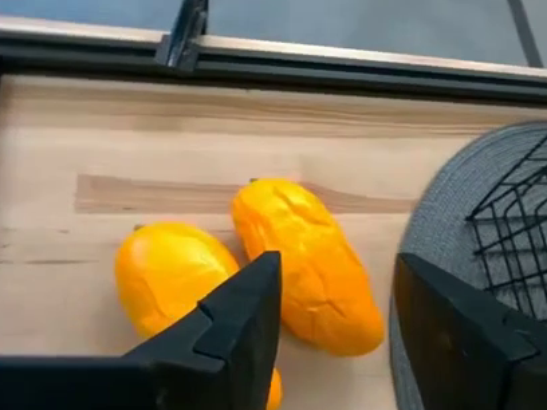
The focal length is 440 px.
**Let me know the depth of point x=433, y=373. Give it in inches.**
3.2in.

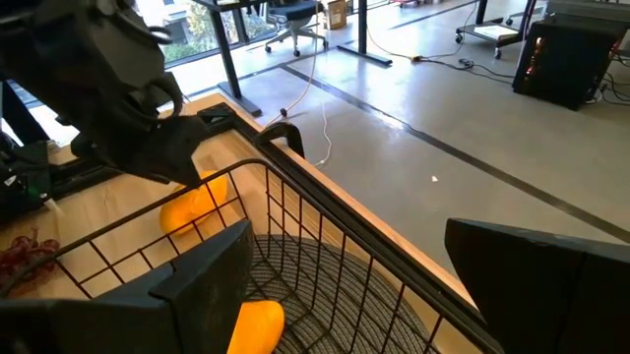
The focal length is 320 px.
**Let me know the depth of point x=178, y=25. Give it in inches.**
130.6in.

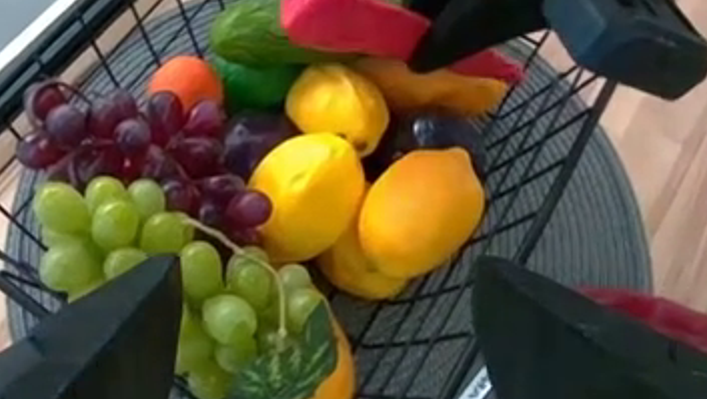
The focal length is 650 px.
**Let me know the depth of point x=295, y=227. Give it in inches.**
11.9in.

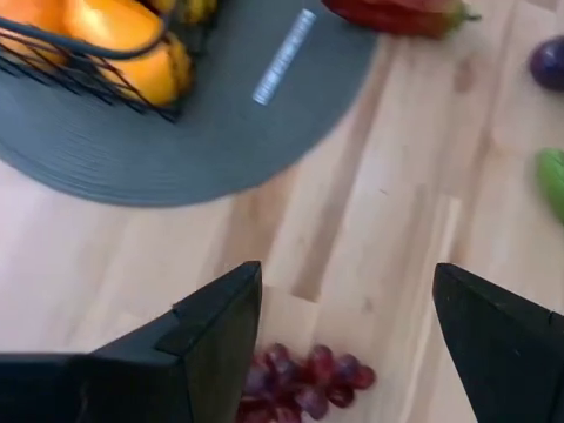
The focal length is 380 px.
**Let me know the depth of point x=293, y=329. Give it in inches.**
10.8in.

